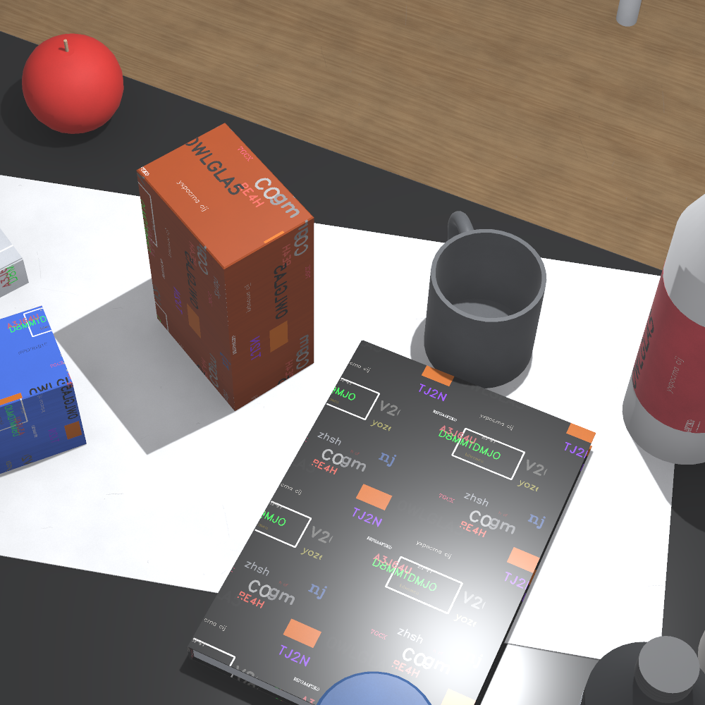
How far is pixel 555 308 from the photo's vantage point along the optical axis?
1109mm

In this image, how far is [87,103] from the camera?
114.6cm

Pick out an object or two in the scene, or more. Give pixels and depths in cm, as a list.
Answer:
- book (395,538): 98.7 cm

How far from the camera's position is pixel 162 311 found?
1078 mm

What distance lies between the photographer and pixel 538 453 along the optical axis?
1023 millimetres

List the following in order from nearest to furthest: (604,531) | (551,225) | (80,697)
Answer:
1. (80,697)
2. (604,531)
3. (551,225)

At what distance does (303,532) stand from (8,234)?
1.067 ft

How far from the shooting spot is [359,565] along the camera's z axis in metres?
0.976

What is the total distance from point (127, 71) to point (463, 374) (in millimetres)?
1137

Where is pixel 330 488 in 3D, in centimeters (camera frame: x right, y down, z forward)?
(-1.4, 8.6, 100.6)

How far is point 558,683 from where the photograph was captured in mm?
956

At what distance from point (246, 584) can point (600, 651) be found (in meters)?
0.218

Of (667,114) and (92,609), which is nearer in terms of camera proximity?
(92,609)

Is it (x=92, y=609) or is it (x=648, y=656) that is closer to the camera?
(x=648, y=656)

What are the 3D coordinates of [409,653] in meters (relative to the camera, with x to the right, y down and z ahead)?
(0.034, 0.178, 0.945)

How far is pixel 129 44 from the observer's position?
6.878 ft

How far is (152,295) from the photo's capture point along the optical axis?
1.109 m

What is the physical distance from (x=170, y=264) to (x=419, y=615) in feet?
0.881
